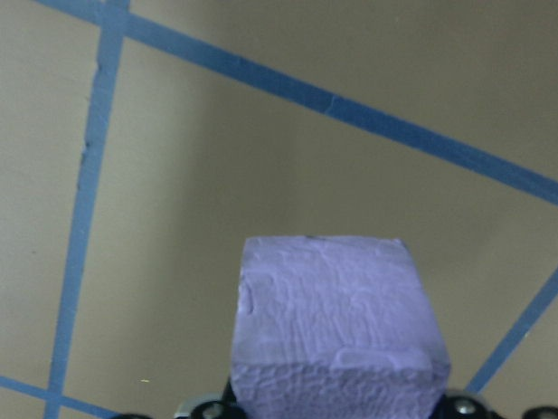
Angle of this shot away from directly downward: 25 deg
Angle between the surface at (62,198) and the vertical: 90 deg
